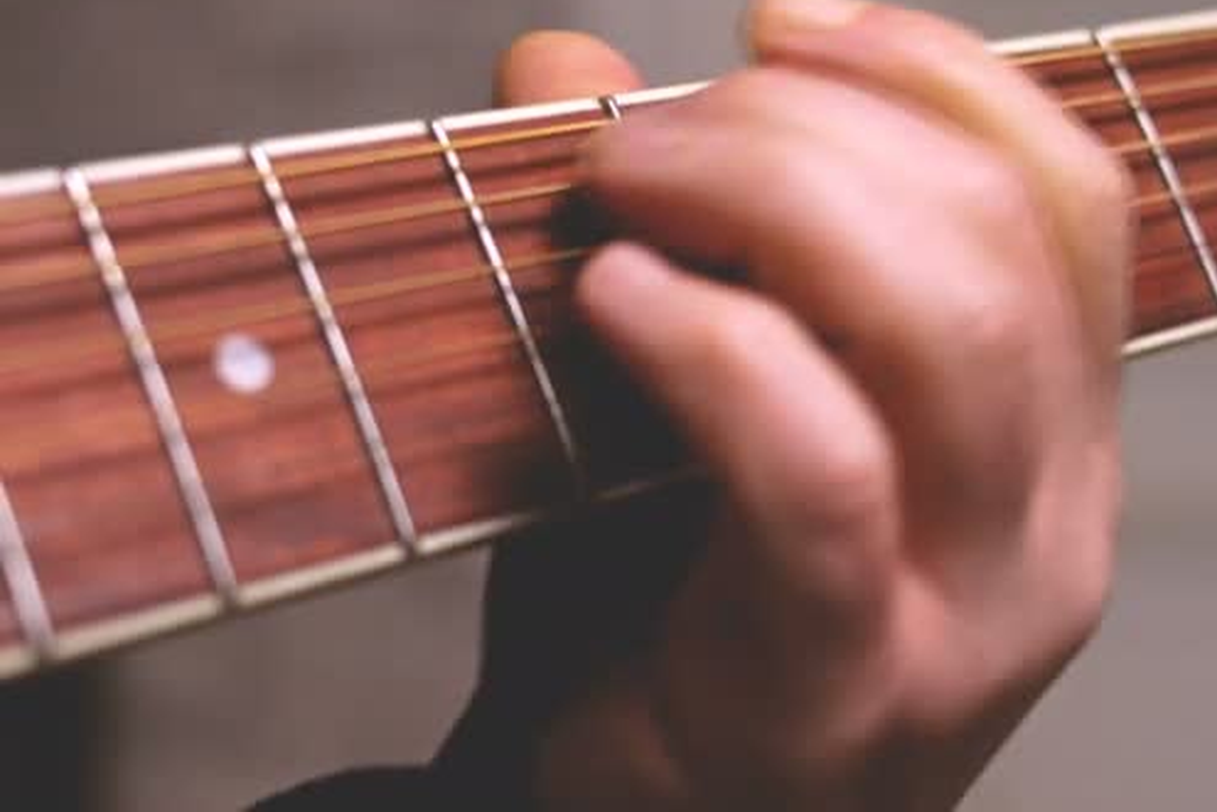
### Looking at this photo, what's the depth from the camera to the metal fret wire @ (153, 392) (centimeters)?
Maybe 31.2 cm.

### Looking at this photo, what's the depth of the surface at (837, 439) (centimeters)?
Maybe 30.4 cm.

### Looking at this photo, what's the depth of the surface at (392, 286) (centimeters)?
Maybe 33.3 cm.

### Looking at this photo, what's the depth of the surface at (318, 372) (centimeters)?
Maybe 32.3 cm.

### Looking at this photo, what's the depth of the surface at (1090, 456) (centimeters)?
Maybe 35.2 cm.

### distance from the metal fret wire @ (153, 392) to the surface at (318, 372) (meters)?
Looks like 0.020 m.

